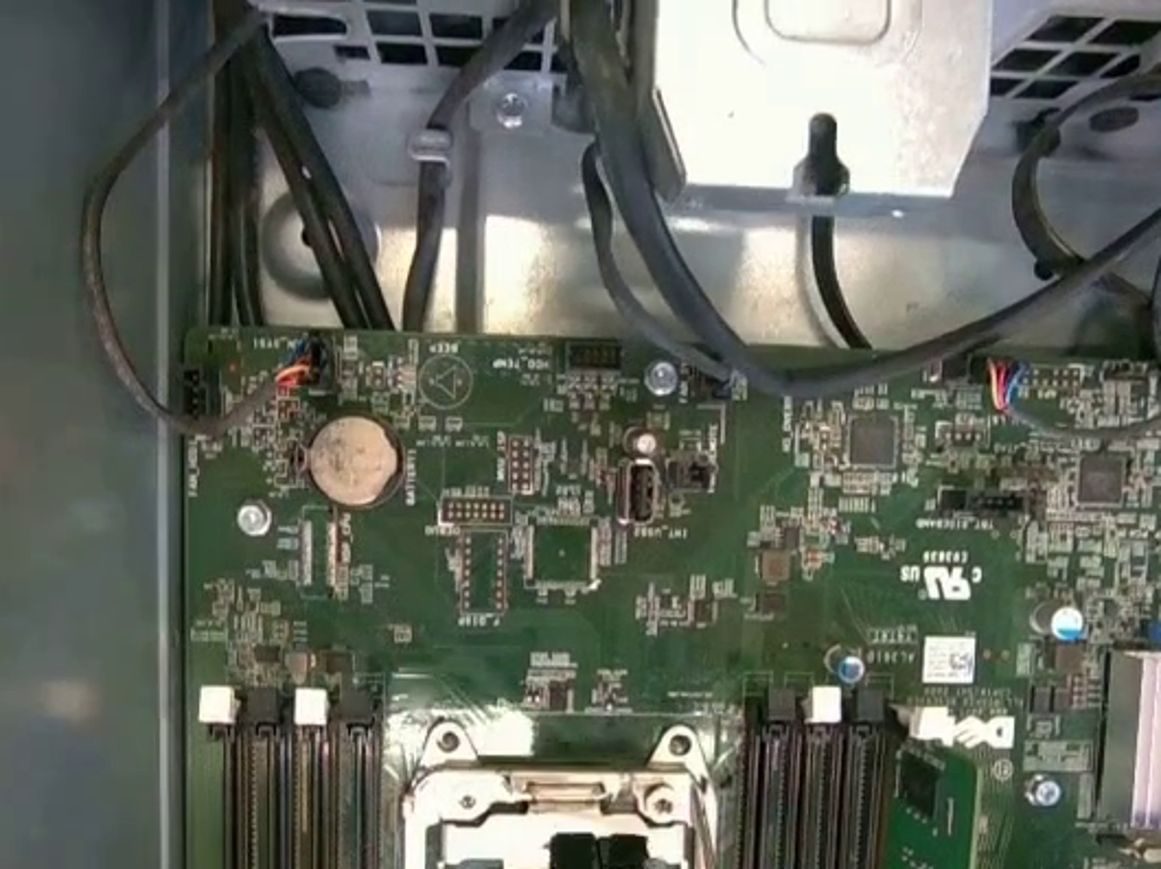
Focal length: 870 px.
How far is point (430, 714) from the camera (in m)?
0.208
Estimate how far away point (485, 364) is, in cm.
20.3
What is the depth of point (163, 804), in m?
0.199
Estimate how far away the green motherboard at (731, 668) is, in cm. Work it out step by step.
True size ~ 22.5 cm
Opposite edges: (188, 672), (1108, 666)
Size in pixels = sqrt((1108 - 188)**2 + (672 - 666)**2) = 920 px
Depth = focal length * true size / size in pixels = 870 * 22.5 / 920 = 21.3 cm
